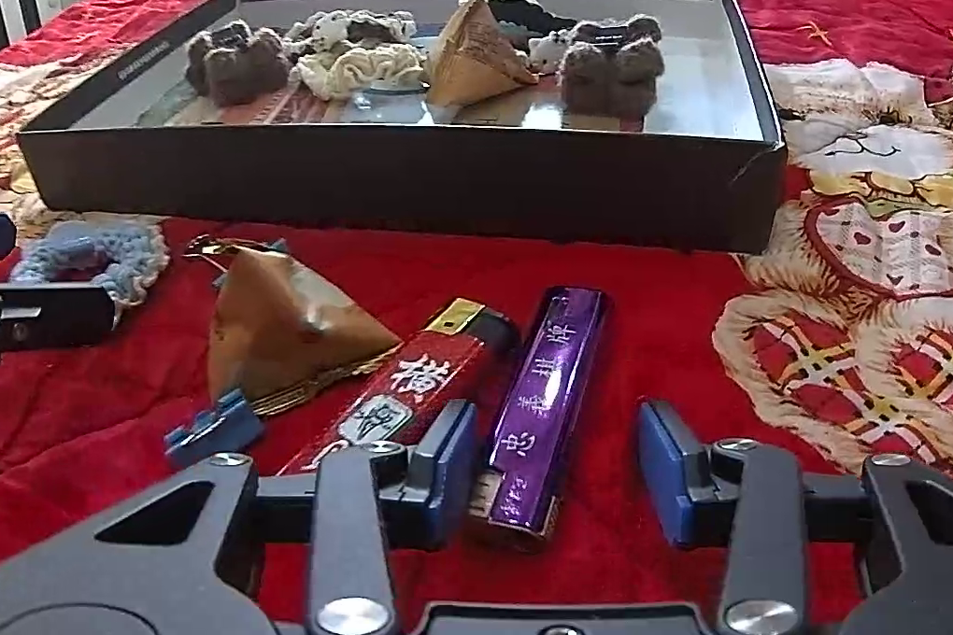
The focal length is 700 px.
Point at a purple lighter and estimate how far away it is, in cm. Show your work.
Position in the image: (555, 376)
Edge pixels: (505, 400), (577, 418)
Apparent size = √((577 - 505)² + (418 - 400)²) = 74 px
Real size ≈ 1.8 cm
Depth = focal length × real size / apparent size = 700 × 1.8 / 74 = 17.0 cm
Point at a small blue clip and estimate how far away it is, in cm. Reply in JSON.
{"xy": [216, 430], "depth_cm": 15.7}
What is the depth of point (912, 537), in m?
0.065
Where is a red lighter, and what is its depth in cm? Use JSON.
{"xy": [389, 395], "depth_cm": 16.9}
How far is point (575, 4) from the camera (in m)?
0.397
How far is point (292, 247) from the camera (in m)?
0.238
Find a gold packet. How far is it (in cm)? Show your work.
Position in the image: (470, 55)
Edge pixels: (428, 93), (507, 36)
Apparent size = √((507 - 428)² + (93 - 36)²) = 97 px
Real size ≈ 4.5 cm
Depth = focal length × real size / apparent size = 700 × 4.5 / 97 = 32.5 cm
